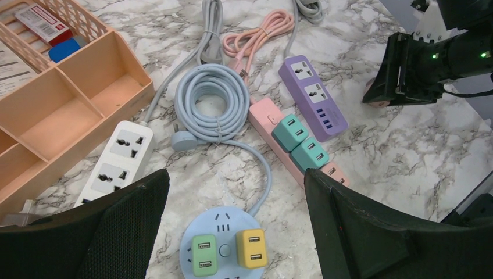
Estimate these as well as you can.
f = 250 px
If a function returns true when its first argument is nearer the camera, does `check(the yellow plug, the purple power strip located at column 315, row 103)` return true?
Answer: yes
In a copy of this image mirrored top-to-bottom, is the pink power strip located at column 265, row 115 to the right or left of the white power strip located at column 124, row 159?
Answer: right
Leave the rightmost of the two items and take the other. Which one gets taken, the white power strip located at column 124, row 159 or the yellow plug?
Answer: the white power strip
